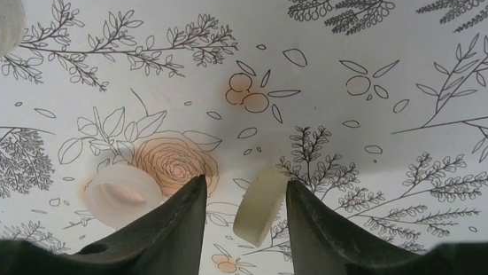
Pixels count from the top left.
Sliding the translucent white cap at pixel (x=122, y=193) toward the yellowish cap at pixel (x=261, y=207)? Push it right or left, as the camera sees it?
right
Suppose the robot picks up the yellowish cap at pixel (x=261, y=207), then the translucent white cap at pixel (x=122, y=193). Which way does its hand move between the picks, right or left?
left
